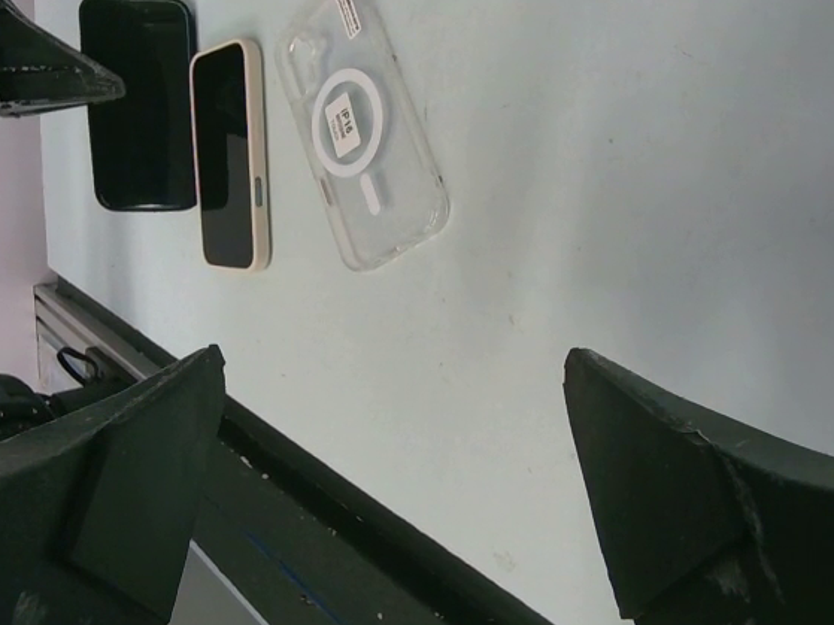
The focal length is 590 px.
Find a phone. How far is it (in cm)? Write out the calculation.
Position in the image: (224, 72)
Endpoints: (224, 46), (235, 268)
Span in the image = sqrt((235 - 224)**2 + (268 - 46)**2) = 222 px
Real span ~ 14.6 cm
Distance from the camera = focal length * real span / span in the image = 590 * 14.6 / 222 = 38.8 cm
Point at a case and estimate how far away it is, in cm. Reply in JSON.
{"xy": [357, 124], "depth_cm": 30.6}
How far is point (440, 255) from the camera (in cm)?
28.9
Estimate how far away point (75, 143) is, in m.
0.616
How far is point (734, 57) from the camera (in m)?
0.191
